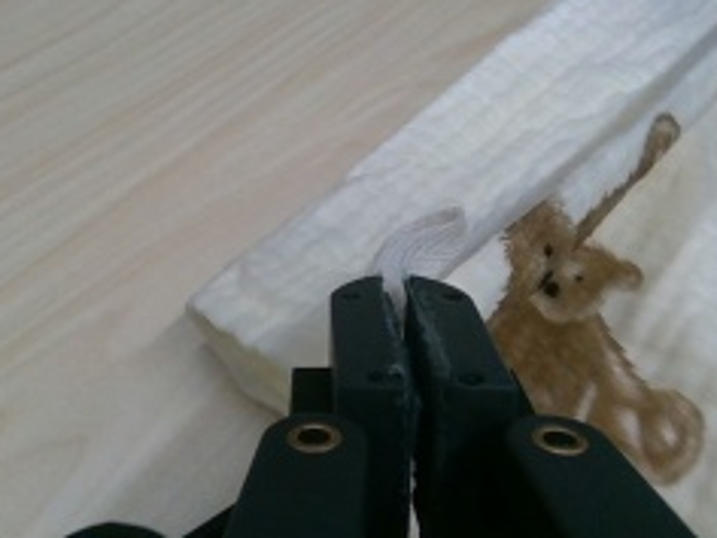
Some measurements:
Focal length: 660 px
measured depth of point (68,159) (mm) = 211
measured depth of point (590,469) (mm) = 68
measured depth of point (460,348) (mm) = 85
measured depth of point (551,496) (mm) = 63
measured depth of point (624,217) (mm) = 210
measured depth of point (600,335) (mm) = 186
